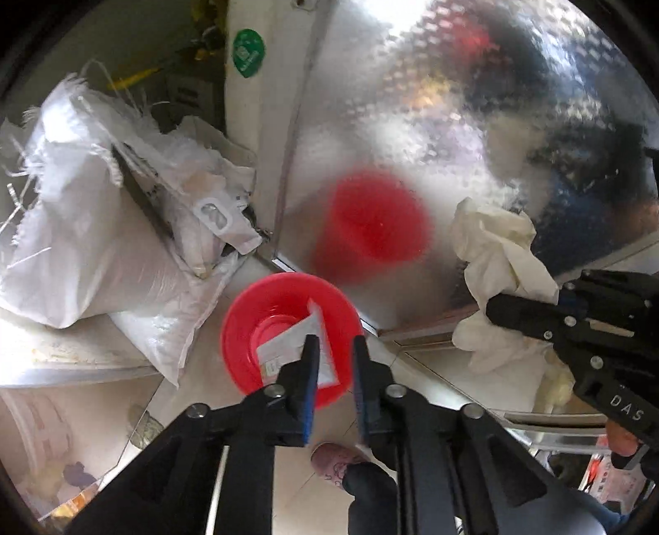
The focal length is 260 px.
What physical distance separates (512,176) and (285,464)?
2.248 ft

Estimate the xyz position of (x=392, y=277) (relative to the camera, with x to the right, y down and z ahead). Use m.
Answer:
(0.090, 0.013, 0.353)

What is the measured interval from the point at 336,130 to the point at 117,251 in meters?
0.275

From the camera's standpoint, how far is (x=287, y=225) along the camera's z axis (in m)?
0.401

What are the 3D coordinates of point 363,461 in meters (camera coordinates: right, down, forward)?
(0.080, 0.455, 0.465)

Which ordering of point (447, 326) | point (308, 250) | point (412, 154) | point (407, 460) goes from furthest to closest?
1. point (308, 250)
2. point (447, 326)
3. point (412, 154)
4. point (407, 460)

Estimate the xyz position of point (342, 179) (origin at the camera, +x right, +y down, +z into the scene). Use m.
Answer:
(0.013, -0.091, 0.251)

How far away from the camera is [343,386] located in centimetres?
37.9

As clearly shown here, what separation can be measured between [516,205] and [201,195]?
0.372 metres

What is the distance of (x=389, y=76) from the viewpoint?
13.3cm

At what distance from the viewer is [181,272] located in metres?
0.398

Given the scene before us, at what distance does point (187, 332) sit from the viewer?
0.402 meters

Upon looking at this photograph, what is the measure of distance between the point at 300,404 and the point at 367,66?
0.195 m

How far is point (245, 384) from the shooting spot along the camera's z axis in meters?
0.337

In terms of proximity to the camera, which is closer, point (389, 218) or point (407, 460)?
point (407, 460)

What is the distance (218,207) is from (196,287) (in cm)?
16.1

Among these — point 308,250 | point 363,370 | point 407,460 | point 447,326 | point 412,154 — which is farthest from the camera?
point 308,250

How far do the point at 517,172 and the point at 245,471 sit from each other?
8.14 inches

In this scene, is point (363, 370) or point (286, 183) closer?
point (363, 370)

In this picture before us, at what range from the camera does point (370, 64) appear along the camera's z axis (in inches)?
5.16

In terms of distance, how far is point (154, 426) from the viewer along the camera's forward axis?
1.374ft

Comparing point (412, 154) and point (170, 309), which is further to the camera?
point (170, 309)

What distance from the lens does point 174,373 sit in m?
0.385
